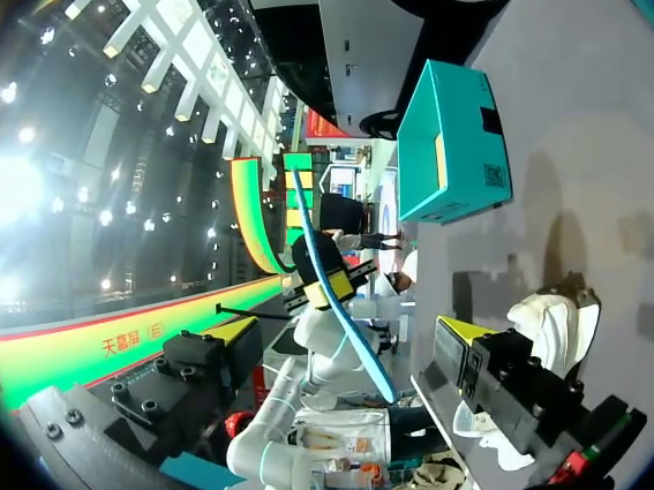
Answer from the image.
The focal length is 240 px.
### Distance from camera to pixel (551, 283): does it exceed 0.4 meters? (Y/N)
N.

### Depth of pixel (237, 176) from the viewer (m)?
About 7.08 meters.

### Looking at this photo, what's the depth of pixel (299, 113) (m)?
About 7.36 meters.

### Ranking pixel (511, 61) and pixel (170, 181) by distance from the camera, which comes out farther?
Pixel (170, 181).

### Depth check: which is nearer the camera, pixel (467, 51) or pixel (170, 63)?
Pixel (467, 51).

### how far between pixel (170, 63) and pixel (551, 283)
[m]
About 7.10 meters.

